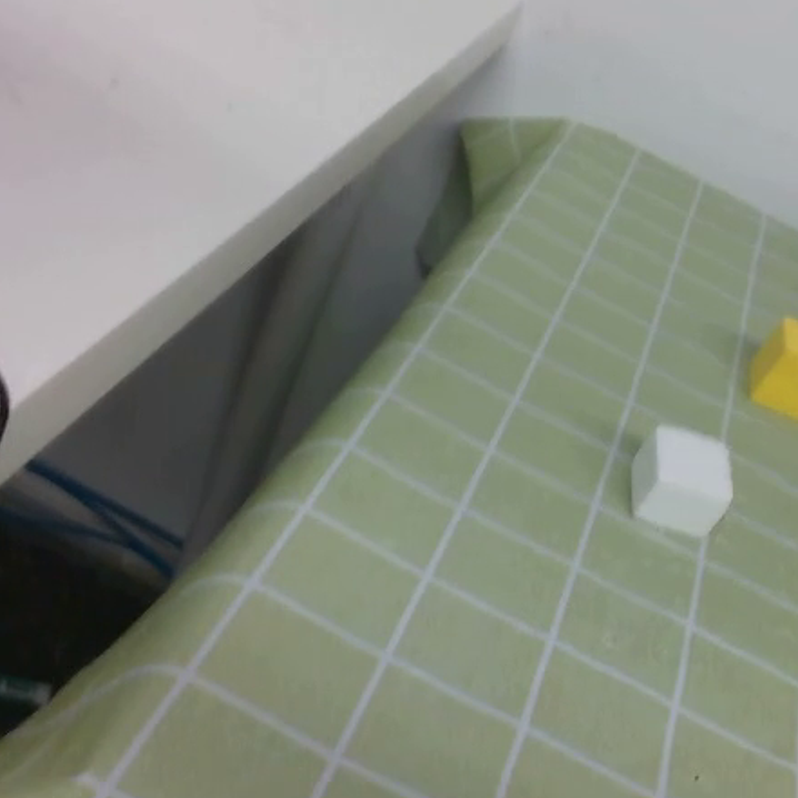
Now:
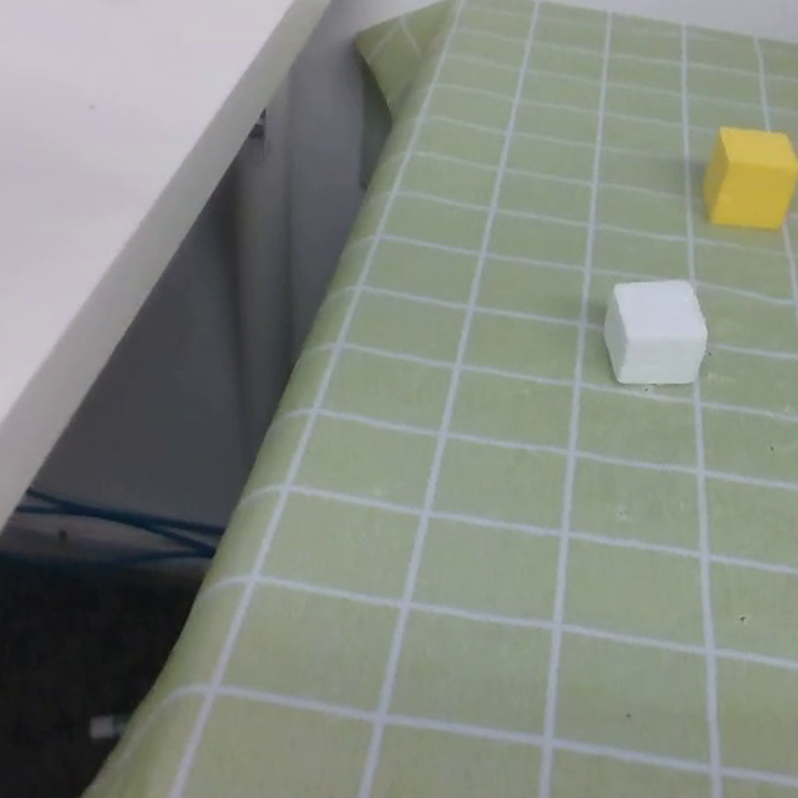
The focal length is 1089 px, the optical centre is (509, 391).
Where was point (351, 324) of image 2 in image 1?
[402, 378]
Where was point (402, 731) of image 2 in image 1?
[353, 779]
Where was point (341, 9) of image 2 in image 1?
[458, 95]
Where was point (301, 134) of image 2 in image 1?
[379, 192]
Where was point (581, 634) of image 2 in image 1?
[544, 742]
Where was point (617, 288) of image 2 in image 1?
[660, 429]
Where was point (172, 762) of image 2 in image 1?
[127, 735]
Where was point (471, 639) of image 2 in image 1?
[439, 711]
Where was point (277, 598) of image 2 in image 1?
[268, 610]
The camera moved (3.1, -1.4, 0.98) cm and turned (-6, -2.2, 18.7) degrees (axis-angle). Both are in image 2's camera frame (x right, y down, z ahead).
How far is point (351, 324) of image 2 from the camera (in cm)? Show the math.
Match in image 1: (402, 378)
Lens distortion: small
Corrected for the turn = (402, 378) rotated by (6, 2.2, -18.7) degrees = (426, 294)
Shift in x = 426 - 351 = 75 px
Pixels from centre = 426 - 509 = -83 px
Depth = (focal length * move right - pixels from centre * move ahead) / shift = (1089 * 3.1 - (-83) * 0.98) / 75 = (3375.9 - (-81.34)) / 75 = 3457.24 / 75 = 46.1 cm
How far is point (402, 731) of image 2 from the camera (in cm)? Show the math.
Match in image 1: (353, 779)
Lens distortion: small
Corrected for the turn = (353, 779) rotated by (6, 2.2, -18.7) degrees = (509, 677)
Shift in x = 509 - 402 = 107 px
Pixels from centre = 509 - 509 = 0 px
Depth = (focal length * move right - pixels from centre * move ahead) / shift = (1089 * 3.1 - 0 * 0.98) / 107 = (3375.9 - 0) / 107 = 3375.9 / 107 = 31.6 cm
